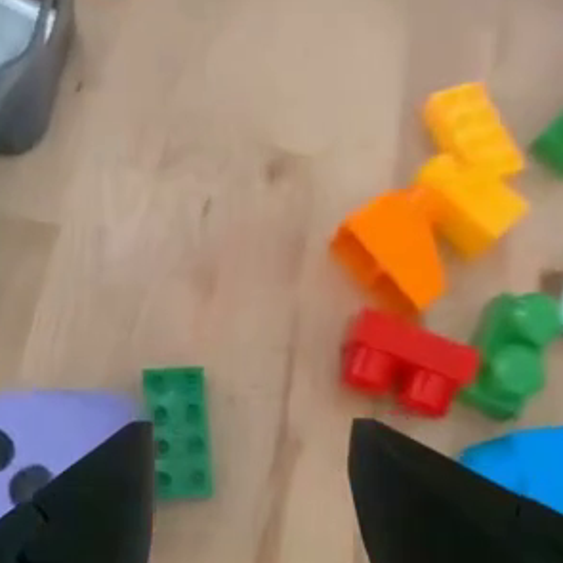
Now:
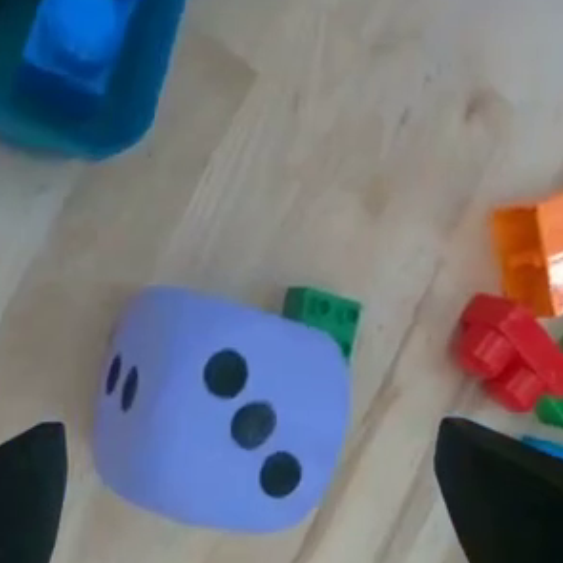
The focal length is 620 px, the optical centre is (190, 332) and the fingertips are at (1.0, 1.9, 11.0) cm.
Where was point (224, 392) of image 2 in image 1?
out of view
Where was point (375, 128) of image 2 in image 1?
[182, 225]
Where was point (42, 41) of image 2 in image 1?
out of view
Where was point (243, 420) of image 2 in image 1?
[18, 486]
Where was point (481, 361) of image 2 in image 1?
[365, 379]
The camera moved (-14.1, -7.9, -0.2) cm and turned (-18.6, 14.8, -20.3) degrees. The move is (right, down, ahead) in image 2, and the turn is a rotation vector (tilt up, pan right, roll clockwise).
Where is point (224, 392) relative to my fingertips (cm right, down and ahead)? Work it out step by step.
Match in image 1: out of view, so can't triangulate
Depth by eye: about 20.7 cm
Right of the camera = (x - centre x) * depth / focal length = (224 - 190) * 20.7 / 620 = 1.1 cm
Down from the camera = (y - centre y) * depth / focal length = (392 - 332) * 20.7 / 620 = 2.0 cm
Offset = (right, down, depth) - fingertips = (1.1, 2.0, 20.7) - (1.0, 1.9, 11.0) = (0.1, 0.1, 9.7) cm
Between the fingers? no
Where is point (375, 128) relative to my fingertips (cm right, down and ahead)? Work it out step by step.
Match in image 1: (182, 225)
Lens distortion: small
Without the rotation = (182, 225) rotated by (18.6, -14.8, 20.3) degrees = (93, -33)
Disparity in x = 93 - 375 = -282 px
Pixels from centre = 93 - 190 = -97 px
Depth = (focal length * move right - pixels from centre * move ahead) / disparity = (620 * (-14.1) - (-97) * (-0.2)) / (-282) = (-8742 - 19.4) / (-282) = -8761.4 / (-282) = 31.1 cm
Right of the camera = (x - centre x) * depth / focal length = (375 - 190) * 31.1 / 620 = 9.3 cm
Down from the camera = (y - centre y) * depth / focal length = (128 - 332) * 31.1 / 620 = -10.2 cm
Offset = (right, down, depth) - fingertips = (9.3, -10.2, 31.1) - (1.0, 1.9, 11.0) = (8.3, -12.1, 20.1) cm
Between the fingers? no
